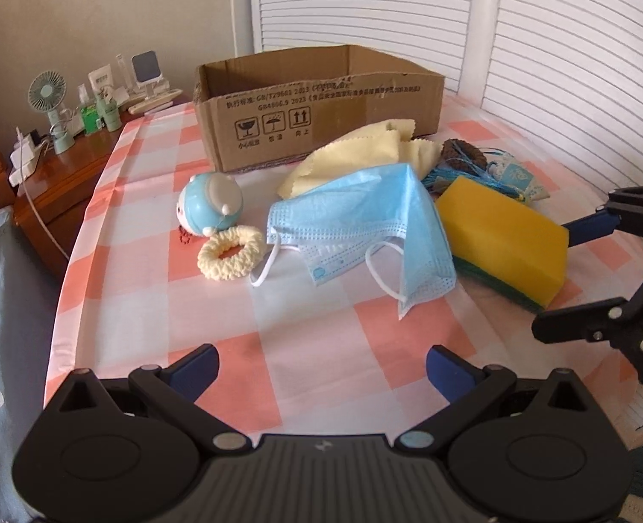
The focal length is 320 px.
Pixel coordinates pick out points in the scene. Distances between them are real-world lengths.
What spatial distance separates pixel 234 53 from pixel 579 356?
1151 millimetres

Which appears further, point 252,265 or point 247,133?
point 247,133

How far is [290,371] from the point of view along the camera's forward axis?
6.11 inches

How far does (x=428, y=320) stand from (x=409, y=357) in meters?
0.03

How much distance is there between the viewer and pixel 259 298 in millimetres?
189

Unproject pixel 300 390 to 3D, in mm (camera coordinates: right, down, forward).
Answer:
(-11, 63, 148)

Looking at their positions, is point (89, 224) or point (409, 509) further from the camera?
point (89, 224)

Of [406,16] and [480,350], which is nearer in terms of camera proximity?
[480,350]

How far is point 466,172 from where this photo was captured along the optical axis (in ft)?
0.82

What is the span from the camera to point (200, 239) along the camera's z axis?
225 millimetres

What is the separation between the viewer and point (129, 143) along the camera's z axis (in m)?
0.36

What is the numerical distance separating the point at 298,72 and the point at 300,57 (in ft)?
0.09

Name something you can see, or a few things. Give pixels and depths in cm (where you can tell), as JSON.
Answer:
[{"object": "blue face masks", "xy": [360, 216], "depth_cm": 18.2}, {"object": "little blue round toy", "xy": [209, 202], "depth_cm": 19.4}, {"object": "cream hair tie", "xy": [231, 255]}, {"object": "checked tablecloth", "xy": [156, 258], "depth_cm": 21.3}]

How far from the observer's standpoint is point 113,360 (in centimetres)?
15.5

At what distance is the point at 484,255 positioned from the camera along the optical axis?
17.8cm

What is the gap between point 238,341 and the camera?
0.17m

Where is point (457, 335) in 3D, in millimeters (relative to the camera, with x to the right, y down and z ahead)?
(76, 41, 165)

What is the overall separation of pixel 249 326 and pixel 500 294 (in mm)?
158
